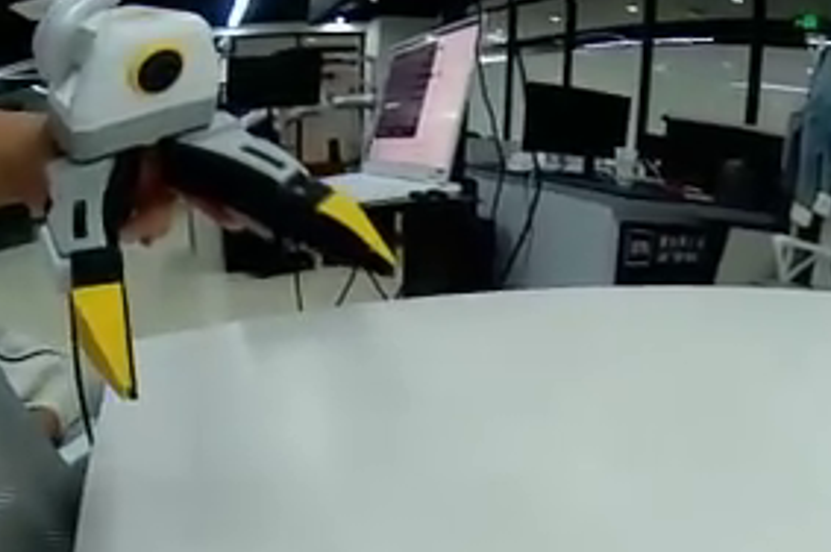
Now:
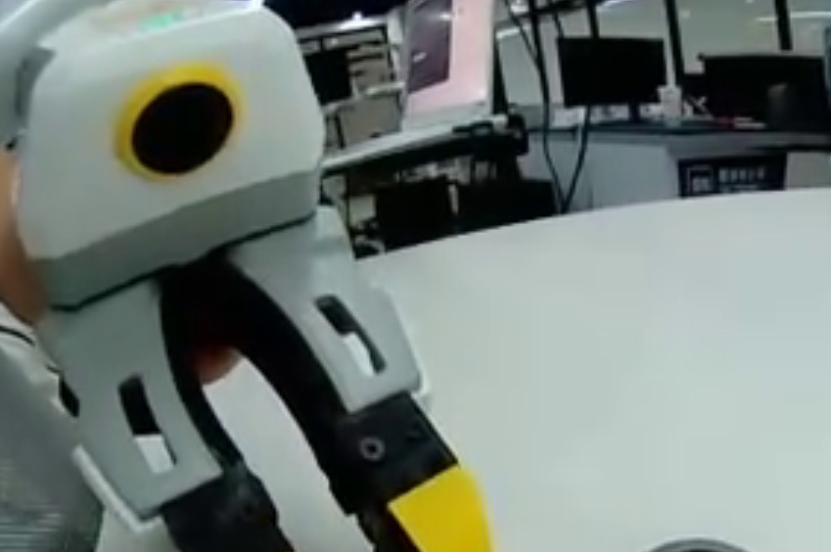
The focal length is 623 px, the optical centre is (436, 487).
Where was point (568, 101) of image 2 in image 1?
[526, 145]
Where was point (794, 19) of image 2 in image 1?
[765, 90]
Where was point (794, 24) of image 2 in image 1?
[764, 97]
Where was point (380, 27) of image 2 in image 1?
[359, 35]
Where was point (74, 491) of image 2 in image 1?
[43, 519]
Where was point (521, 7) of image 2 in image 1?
[500, 37]
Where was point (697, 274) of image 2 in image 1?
[604, 379]
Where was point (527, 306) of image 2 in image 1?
[447, 394]
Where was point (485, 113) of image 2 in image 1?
[443, 180]
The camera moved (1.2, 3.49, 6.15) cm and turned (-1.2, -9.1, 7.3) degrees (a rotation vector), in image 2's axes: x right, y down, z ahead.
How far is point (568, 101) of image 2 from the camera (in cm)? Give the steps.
Match in image 1: (526, 145)
Lens distortion: too large to triangulate
Depth ≈ 208.8 cm
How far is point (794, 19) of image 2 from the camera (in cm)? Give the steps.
Match in image 1: (765, 90)
Lens distortion: too large to triangulate
Depth ≈ 222.2 cm
